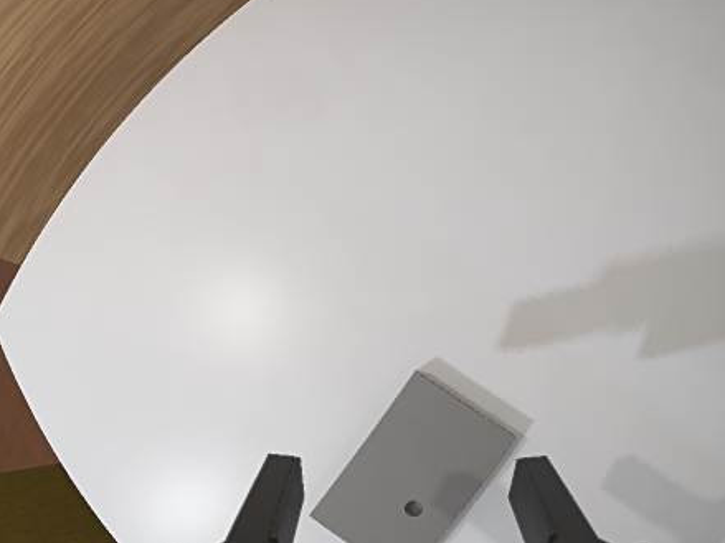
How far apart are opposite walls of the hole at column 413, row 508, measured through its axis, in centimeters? Approximately 1.0 centimetres.
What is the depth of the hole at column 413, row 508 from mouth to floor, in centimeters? Approximately 0.6 centimetres.
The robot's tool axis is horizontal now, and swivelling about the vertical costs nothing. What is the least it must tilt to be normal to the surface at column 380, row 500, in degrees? Approximately 90 degrees.
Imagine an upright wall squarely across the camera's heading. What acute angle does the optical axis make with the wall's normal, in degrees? Approximately 74 degrees.
